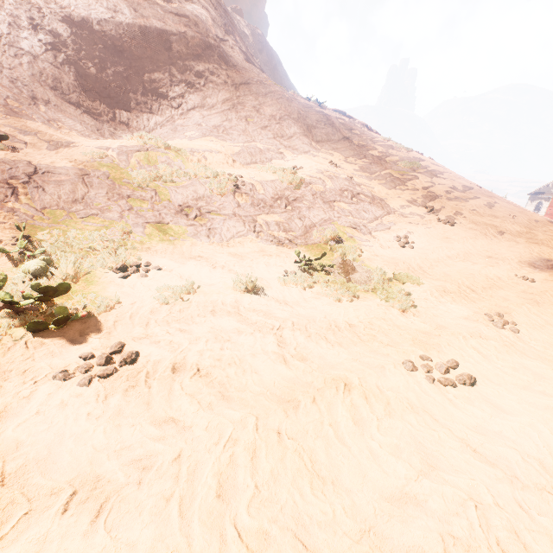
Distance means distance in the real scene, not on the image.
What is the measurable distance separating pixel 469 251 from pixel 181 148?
10.7m

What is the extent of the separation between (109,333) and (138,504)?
2.28 meters

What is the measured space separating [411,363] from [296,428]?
6.45ft

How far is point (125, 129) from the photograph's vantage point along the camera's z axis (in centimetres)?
1257

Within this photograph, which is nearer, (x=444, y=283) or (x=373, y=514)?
(x=373, y=514)

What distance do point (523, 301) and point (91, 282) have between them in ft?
29.8

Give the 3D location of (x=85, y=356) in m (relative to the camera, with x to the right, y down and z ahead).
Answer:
(-2.11, 0.88, 3.06)

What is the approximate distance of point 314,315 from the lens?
477 cm

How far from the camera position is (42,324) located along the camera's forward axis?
3340mm

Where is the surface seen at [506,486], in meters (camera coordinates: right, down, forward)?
(1.92, 1.76, 2.31)

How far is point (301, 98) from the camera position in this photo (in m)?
18.4

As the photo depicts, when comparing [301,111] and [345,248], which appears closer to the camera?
[345,248]

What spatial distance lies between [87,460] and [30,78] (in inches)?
575

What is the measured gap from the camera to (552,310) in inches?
239

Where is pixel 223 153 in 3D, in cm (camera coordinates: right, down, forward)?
(-213, -493, 1108)

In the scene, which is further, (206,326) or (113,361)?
(206,326)

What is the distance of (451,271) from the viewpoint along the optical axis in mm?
7695

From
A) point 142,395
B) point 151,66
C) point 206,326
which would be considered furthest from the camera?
point 151,66

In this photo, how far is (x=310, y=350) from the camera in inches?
149

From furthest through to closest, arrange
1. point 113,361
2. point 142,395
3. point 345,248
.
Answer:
1. point 345,248
2. point 113,361
3. point 142,395

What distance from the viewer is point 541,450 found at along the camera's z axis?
8.86ft

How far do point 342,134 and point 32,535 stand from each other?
18.0m

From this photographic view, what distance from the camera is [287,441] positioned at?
8.00 feet
